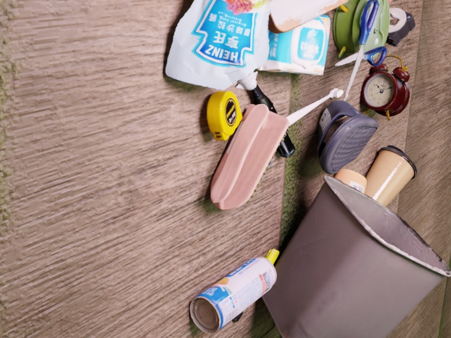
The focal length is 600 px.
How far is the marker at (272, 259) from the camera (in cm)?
92.6
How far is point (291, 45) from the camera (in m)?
0.80
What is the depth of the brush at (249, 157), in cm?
78.7
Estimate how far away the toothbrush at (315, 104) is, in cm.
96.5
